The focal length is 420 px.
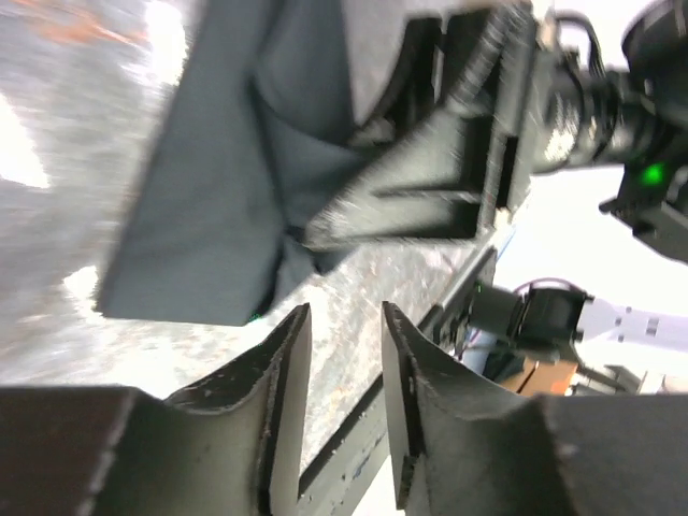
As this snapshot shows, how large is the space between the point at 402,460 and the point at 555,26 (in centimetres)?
16.5

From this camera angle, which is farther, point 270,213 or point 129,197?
point 270,213

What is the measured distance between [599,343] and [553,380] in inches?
14.63

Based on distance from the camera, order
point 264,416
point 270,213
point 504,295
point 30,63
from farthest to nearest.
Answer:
1. point 504,295
2. point 270,213
3. point 30,63
4. point 264,416

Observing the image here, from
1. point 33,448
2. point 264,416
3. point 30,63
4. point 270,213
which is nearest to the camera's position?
point 33,448

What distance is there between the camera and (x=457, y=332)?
20.92 inches

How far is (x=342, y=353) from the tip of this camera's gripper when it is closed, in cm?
17.0

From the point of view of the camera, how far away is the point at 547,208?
75.5 centimetres

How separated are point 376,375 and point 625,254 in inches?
22.32

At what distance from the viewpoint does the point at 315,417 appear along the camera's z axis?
0.30 meters

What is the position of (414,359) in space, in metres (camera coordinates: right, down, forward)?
(0.015, 0.023, 0.095)

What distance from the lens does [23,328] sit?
129mm

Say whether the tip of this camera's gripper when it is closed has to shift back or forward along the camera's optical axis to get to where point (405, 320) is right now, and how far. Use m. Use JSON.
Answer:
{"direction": "back", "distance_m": 0.022}

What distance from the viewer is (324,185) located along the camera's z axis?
209 millimetres

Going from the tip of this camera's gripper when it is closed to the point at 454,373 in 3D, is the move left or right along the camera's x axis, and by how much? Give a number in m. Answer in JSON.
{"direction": "right", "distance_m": 0.023}

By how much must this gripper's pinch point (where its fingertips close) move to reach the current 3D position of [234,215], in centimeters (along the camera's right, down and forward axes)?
(-5.0, -3.8, 4.0)

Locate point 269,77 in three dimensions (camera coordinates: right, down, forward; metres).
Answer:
(-0.036, -0.080, 0.184)

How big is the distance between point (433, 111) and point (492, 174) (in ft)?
0.12

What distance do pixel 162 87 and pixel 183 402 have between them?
0.393 feet

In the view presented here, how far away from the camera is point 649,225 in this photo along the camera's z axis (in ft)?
0.76

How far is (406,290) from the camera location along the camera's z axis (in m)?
0.39

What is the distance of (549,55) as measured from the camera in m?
0.17

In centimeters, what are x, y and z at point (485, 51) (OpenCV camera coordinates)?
(5.1, -7.9, 15.8)

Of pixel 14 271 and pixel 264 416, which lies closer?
pixel 264 416

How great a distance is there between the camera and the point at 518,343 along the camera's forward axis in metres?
0.49

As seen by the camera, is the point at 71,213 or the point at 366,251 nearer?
the point at 71,213

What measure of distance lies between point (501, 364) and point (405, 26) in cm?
70.2
